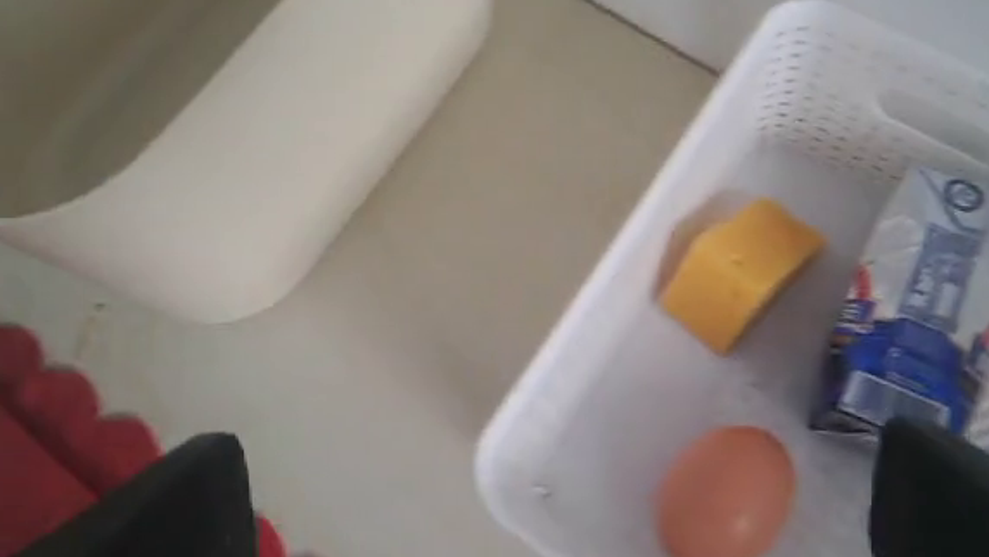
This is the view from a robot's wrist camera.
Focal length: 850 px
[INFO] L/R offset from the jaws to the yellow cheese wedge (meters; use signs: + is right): +0.069
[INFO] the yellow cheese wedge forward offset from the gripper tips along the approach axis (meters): 0.190
